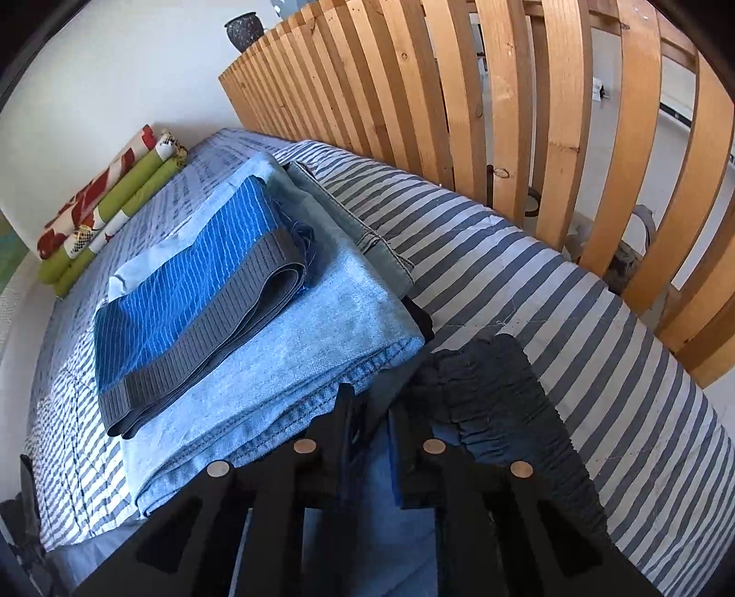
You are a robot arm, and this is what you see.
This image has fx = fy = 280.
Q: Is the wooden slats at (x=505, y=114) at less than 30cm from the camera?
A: Yep.
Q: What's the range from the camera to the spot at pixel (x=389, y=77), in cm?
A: About 23.1cm from the camera.
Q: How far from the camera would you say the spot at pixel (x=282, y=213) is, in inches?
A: Roughly 6.2in from the viewpoint.
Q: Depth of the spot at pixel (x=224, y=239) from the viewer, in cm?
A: Maybe 16.5cm.
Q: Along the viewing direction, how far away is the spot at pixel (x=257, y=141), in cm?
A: Roughly 64.2cm.
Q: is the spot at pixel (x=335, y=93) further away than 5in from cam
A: Yep.
